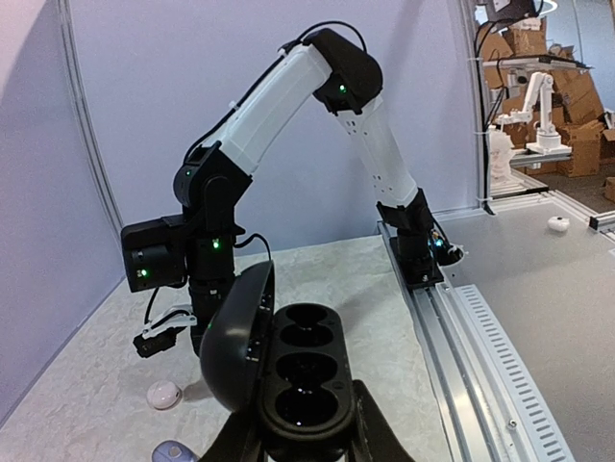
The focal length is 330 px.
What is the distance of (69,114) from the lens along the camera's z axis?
706mm

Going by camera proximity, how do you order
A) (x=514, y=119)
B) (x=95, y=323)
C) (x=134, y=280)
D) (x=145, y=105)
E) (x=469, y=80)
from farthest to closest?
1. (x=514, y=119)
2. (x=145, y=105)
3. (x=469, y=80)
4. (x=95, y=323)
5. (x=134, y=280)

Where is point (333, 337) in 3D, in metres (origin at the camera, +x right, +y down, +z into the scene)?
(0.009, 0.035, 0.099)

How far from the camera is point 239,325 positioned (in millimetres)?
81

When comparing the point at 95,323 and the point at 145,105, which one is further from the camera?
the point at 145,105

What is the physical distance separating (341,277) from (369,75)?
1.258ft

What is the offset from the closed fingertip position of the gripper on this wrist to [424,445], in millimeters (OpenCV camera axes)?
(127, 180, 188)

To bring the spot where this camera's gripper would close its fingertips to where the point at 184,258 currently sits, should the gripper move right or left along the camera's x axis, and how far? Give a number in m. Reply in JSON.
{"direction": "left", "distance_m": 0.128}

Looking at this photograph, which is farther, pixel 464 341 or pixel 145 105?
pixel 145 105

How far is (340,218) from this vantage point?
82.5 cm

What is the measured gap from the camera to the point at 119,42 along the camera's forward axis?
680mm

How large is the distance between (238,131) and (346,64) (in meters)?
0.162

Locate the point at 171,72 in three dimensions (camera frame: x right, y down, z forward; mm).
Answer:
(-333, -384, 711)

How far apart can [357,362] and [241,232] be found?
236mm

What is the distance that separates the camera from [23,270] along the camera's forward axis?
51.6 cm

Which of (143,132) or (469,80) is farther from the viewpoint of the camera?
(143,132)

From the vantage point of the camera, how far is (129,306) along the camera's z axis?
0.674 meters

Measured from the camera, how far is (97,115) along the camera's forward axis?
75.8 centimetres

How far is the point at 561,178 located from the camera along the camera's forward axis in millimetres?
2853

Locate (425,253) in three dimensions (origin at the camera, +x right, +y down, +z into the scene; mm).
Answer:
(223, 50, 579)

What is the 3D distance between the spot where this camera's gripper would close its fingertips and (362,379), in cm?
33.9

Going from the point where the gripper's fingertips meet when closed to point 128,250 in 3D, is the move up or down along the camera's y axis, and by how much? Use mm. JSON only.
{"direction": "up", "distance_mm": 29}

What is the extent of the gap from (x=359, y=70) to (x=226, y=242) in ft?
0.877

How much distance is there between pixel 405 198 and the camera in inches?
20.35

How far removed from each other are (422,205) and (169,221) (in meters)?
0.403

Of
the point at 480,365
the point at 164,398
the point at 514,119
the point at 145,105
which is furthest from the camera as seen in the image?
the point at 514,119

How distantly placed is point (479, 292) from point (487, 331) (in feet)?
0.327
